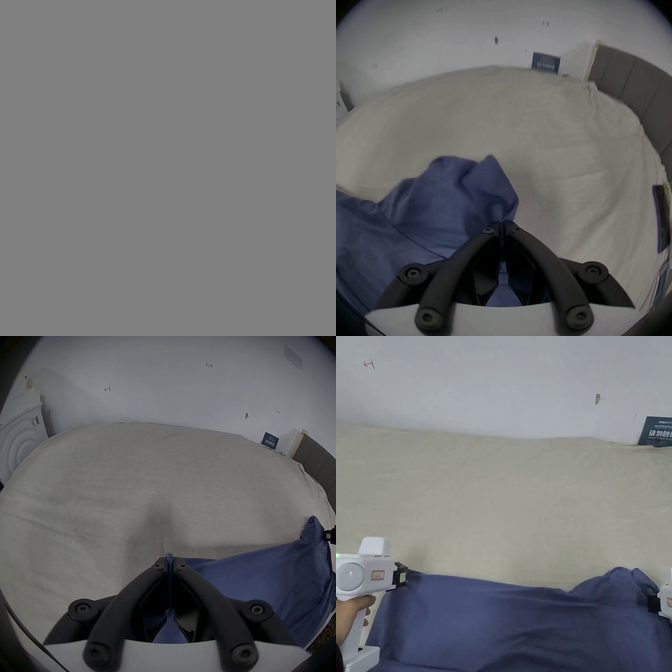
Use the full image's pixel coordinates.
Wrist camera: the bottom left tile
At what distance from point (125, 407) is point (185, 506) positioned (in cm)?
83.9

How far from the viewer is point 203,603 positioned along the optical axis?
0.05m

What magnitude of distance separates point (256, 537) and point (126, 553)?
0.26 meters

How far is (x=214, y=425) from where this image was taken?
0.72 m

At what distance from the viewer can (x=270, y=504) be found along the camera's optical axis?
28.1 centimetres

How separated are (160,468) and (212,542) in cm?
22.8

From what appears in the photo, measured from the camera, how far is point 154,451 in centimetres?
38.4

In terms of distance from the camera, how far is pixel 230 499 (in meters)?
0.27

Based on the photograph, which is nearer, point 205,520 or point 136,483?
point 205,520

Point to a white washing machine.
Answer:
(17,443)

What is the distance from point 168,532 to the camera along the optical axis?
0.693 feet

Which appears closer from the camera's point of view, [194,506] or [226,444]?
[194,506]

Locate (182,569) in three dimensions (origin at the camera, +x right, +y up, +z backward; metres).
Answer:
(0.011, -0.050, -0.085)

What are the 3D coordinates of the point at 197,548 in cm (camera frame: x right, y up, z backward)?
(5.0, -7.4, -19.7)

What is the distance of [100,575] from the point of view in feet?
0.50

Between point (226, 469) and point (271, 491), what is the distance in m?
0.18

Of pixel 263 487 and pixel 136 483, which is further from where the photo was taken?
pixel 263 487

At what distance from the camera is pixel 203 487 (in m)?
0.29
